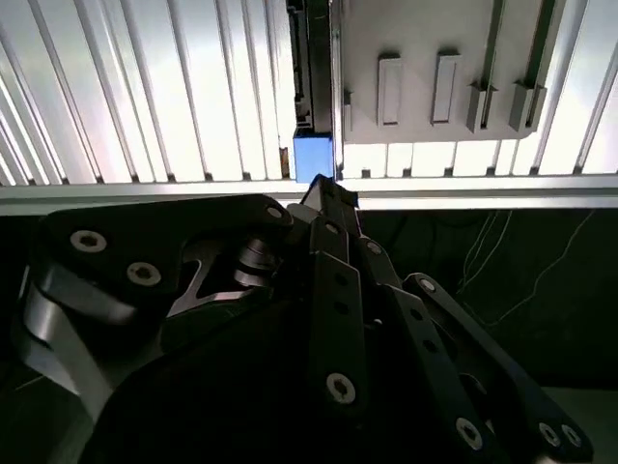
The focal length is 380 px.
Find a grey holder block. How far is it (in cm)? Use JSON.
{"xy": [528, 99], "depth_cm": 29.7}
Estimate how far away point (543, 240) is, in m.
1.368
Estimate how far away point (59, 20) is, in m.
0.320
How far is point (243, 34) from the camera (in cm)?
31.6
